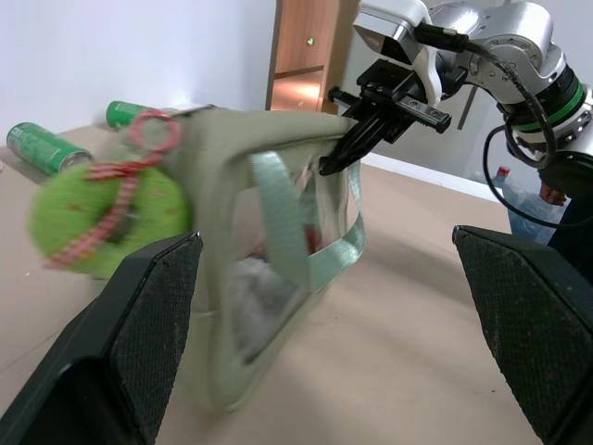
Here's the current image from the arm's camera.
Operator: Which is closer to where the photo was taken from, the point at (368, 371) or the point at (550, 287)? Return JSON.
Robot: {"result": "point at (550, 287)"}
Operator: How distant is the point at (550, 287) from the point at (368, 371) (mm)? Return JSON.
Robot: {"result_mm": 261}
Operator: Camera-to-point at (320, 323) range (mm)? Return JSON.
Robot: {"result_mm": 339}
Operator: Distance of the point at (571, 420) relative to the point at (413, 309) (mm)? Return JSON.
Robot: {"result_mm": 326}
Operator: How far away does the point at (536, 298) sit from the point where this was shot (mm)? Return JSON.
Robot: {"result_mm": 67}
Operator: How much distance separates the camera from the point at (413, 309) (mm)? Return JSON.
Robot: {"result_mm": 375}
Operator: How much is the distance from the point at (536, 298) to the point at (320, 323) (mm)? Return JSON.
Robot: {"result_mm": 284}
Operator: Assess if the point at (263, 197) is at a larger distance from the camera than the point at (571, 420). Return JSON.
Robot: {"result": true}
